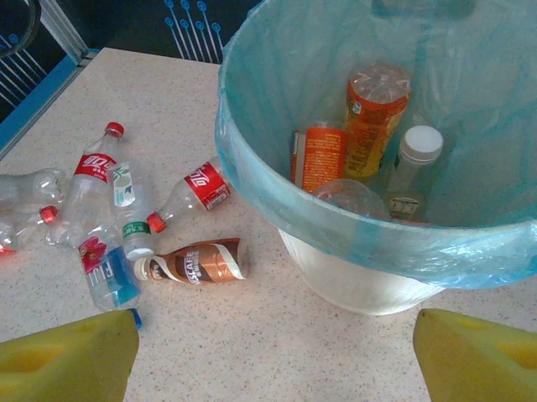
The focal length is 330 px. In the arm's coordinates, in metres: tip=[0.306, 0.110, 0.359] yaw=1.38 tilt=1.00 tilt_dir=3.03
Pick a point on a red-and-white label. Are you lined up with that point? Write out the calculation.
Red-and-white label: at (204, 180)
Spot straight below the gripper: (312, 381)
Offset right in the image ≈ -0.138 m
Offset up in the image ≈ 0.261 m
Image right, in the arm's axes = (cos(yaw), sin(yaw)) = (cos(1.38), sin(1.38)) = (0.190, 0.982)
Image up, in the arm's axes = (-sin(yaw), cos(yaw)) = (-0.982, 0.190)
Move = offset right × image right + offset up × image up = -0.138 × (0.190, 0.982) + 0.261 × (-0.982, 0.190) = (-0.283, -0.086) m
Goal = tip + move = (0.306, 0.110) + (-0.283, -0.086) = (0.023, 0.024) m
Length of the move = √((-0.283)² + (-0.086)²) = 0.296 m
Lined up (within 0.02 m)? 0.296 ≥ 0.02, so no
